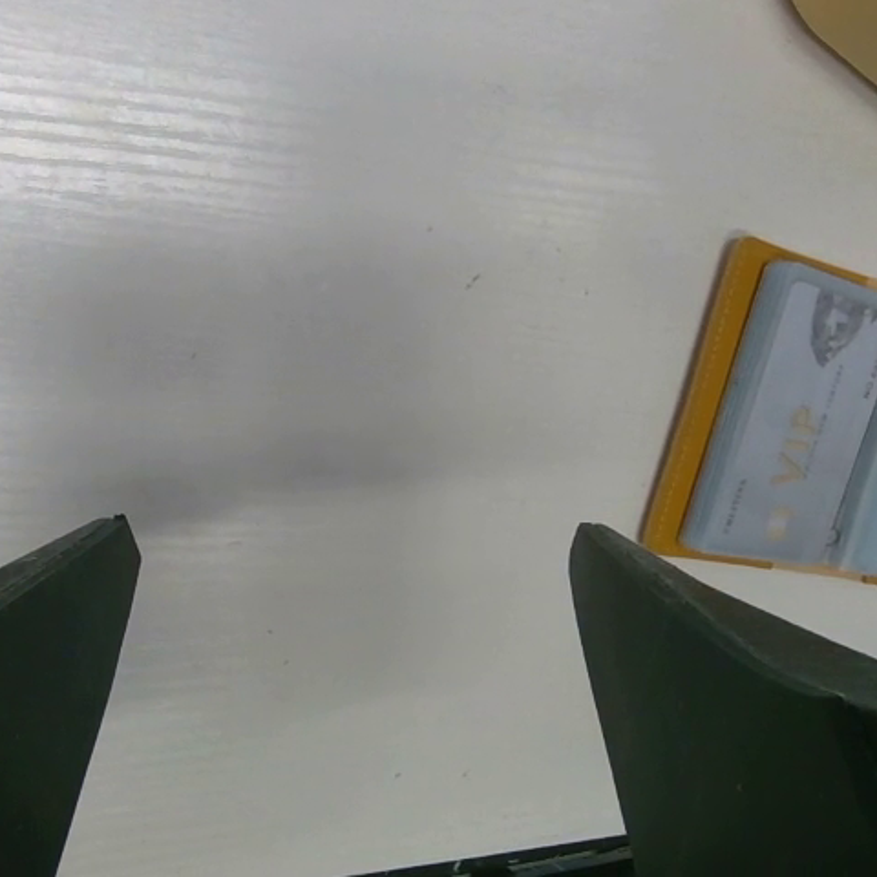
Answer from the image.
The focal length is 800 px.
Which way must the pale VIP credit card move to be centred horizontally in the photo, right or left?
left
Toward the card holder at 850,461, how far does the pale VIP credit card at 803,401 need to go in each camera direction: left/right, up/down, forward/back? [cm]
right 2.4, then down 2.0, then forward 1.4
